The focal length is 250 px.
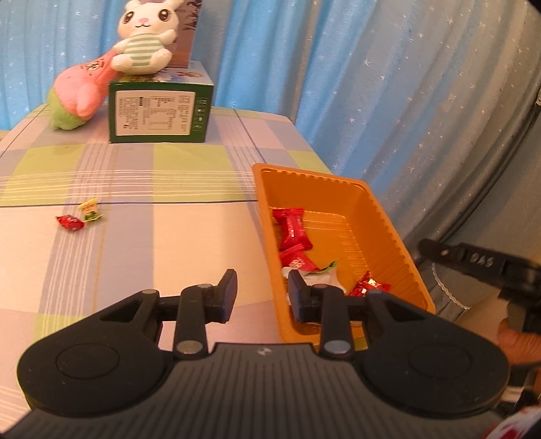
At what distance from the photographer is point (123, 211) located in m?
0.325

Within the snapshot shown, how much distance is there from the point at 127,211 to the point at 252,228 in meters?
0.186

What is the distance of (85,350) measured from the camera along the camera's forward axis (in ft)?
0.159

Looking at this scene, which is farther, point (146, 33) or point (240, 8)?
point (240, 8)

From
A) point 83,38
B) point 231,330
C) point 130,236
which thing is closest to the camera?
point 231,330

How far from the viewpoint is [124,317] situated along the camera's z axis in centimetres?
7.6

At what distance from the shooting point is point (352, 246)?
0.403m

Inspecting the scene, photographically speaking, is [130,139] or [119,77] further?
[130,139]

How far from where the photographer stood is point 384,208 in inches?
43.42

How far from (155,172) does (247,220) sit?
0.179 metres

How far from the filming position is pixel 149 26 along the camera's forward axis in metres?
0.334

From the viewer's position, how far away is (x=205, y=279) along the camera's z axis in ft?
0.959

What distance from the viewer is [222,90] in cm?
74.3

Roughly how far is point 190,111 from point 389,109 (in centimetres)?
70.2

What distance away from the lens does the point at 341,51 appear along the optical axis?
654 millimetres

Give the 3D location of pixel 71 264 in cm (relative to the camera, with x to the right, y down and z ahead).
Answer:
(-23.7, 6.2, 24.1)

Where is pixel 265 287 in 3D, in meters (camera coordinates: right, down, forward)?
(0.002, 0.092, 0.308)

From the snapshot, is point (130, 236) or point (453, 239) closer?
point (130, 236)

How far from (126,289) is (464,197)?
1.341m

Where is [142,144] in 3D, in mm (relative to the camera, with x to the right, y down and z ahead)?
(-240, -137, 448)

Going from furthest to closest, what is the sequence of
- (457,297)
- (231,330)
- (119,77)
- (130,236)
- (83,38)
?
(457,297) → (83,38) → (119,77) → (130,236) → (231,330)

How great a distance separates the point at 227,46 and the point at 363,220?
604mm

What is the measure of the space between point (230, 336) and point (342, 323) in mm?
211
